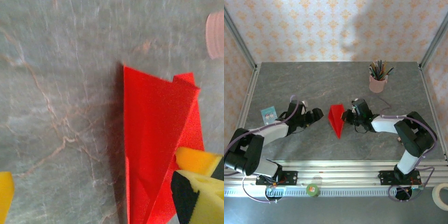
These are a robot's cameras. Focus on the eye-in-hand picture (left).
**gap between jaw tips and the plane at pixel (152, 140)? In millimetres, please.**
82 millimetres from the fingertips.

